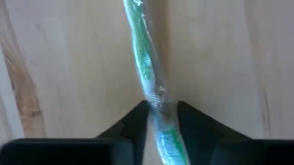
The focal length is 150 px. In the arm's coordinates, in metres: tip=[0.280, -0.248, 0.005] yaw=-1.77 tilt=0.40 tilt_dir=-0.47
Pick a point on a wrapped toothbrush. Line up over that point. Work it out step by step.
Wrapped toothbrush: at (147, 77)
Spot straight below the gripper: (161, 109)
Gap right in the image: about -0.012 m
Gap up in the image: about 0.022 m
Image right, in the arm's axes = (cos(yaw), sin(yaw)) = (cos(-1.77), sin(-1.77)) = (-0.198, -0.980)
Image up, in the arm's axes = (-sin(yaw), cos(yaw)) = (0.980, -0.198)
Move = gap right * image right + gap up * image up = -0.012 * (-0.198, -0.980) + 0.022 * (0.980, -0.198) = (0.024, 0.007) m
New position = tip + move = (0.280, -0.248) + (0.024, 0.007) = (0.304, -0.241) m
Length of the move = sqrt(0.024^2 + 0.007^2) = 0.025 m
Lined up to begin with (within 0.02 m)? 0.025 >= 0.02, so no
